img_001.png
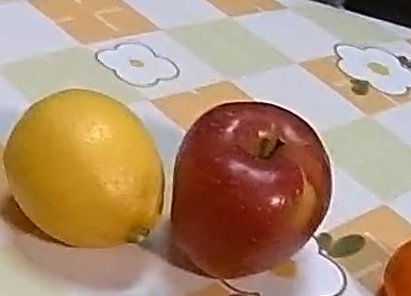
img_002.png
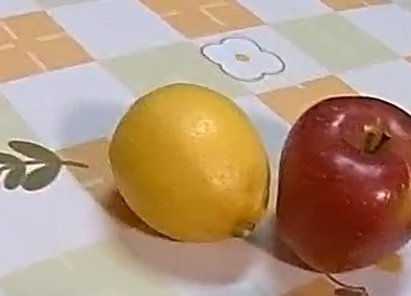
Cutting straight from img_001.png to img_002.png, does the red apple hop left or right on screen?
Right
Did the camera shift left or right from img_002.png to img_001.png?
Right
